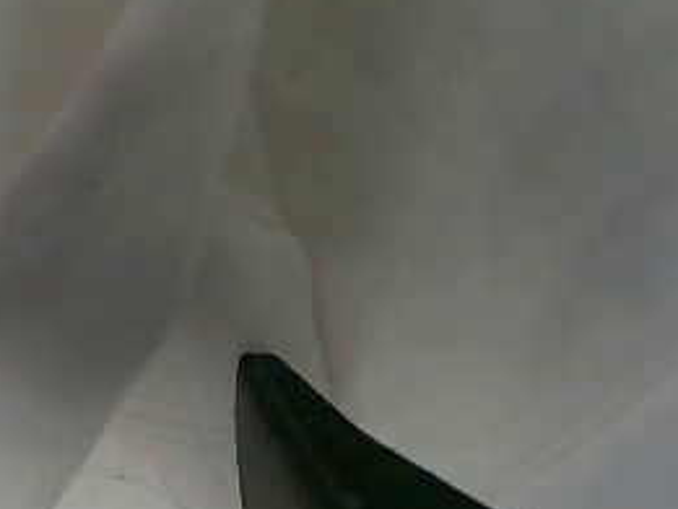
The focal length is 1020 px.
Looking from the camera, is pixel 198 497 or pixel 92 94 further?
pixel 198 497

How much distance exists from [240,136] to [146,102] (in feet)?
0.05

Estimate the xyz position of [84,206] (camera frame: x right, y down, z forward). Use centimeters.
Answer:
(-3.9, -0.7, 15.2)

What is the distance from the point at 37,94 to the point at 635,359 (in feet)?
0.34

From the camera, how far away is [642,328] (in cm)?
17.0

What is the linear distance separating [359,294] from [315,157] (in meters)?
0.03

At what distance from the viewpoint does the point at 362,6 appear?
0.468ft

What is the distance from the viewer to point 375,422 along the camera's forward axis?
18.6 centimetres

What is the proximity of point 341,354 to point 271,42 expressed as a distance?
0.06 meters

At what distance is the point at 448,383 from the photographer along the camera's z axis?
0.18 metres

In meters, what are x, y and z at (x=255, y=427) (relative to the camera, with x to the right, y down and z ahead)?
(-0.011, 0.022, 0.129)

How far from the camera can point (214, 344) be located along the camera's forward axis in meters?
0.17

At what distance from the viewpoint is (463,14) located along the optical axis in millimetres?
143

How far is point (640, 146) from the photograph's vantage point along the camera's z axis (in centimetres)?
15.2

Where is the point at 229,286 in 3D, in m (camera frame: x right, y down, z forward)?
(-0.018, 0.005, 0.164)

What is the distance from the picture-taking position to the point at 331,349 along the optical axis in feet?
0.58

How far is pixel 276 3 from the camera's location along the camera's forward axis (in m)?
0.14

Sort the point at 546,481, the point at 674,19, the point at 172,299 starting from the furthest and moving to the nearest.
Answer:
the point at 546,481 → the point at 172,299 → the point at 674,19

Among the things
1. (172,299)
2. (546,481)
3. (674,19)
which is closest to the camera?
(674,19)

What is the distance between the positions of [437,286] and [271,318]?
0.088ft

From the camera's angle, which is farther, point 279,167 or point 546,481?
point 546,481

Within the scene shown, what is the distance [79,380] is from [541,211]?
0.263 feet

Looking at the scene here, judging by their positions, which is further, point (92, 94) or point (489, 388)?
point (489, 388)
